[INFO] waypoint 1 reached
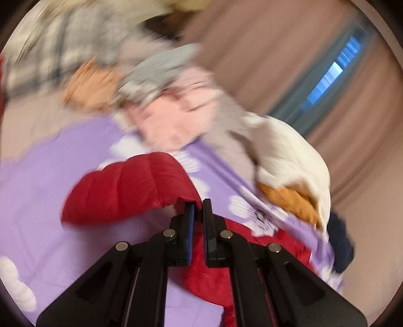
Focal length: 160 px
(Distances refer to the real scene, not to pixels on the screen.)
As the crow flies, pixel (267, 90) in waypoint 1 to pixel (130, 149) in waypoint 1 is 33.7 in.
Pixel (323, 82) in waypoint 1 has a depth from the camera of 25.1 in.
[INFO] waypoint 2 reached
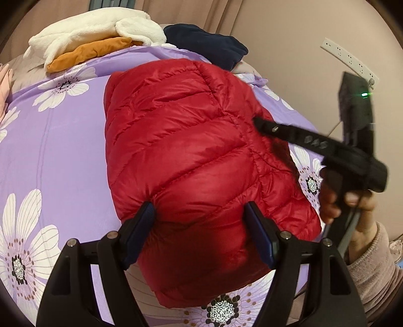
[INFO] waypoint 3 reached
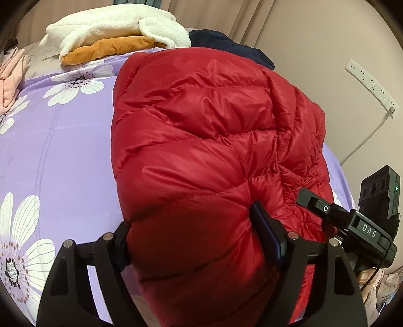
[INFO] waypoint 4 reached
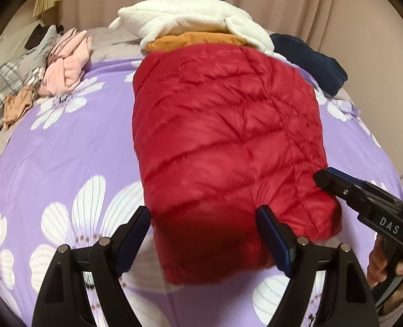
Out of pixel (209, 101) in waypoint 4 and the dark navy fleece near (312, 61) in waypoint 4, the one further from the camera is the dark navy fleece near (312, 61) in waypoint 4.
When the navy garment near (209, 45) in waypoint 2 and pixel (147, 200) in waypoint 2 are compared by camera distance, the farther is the navy garment near (209, 45) in waypoint 2.
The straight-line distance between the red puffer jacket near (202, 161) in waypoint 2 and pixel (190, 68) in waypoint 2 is 3.9 in.
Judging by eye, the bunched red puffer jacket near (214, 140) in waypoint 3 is 3.6 in from the camera.
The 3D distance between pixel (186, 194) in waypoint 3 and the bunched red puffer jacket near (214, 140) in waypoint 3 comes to 1.4 in.
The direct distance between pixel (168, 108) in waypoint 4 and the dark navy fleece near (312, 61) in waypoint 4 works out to 22.8 in.
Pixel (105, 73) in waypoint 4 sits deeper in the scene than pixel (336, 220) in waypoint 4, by 10.9 in.
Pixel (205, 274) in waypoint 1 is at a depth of 7.3 in.
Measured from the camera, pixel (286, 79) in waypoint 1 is 29.3 in away.
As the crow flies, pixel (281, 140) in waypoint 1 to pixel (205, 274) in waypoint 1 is 16.9 in.
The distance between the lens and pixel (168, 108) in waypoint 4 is 5.1 in.
